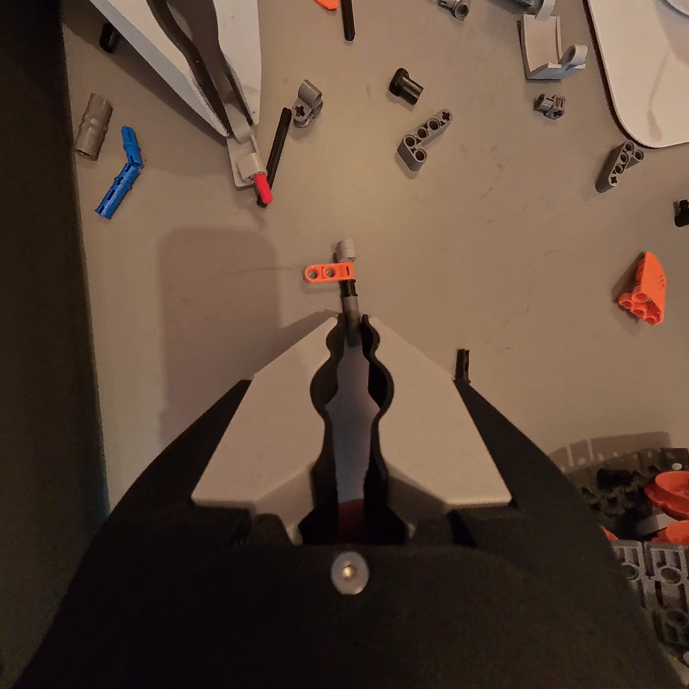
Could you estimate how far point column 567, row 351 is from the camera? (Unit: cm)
18 cm
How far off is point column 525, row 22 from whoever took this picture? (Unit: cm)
18 cm
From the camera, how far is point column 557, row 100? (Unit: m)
0.18 m
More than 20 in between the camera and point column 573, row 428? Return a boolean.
false
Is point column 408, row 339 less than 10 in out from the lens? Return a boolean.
true
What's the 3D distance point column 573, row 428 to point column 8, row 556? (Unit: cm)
25 cm
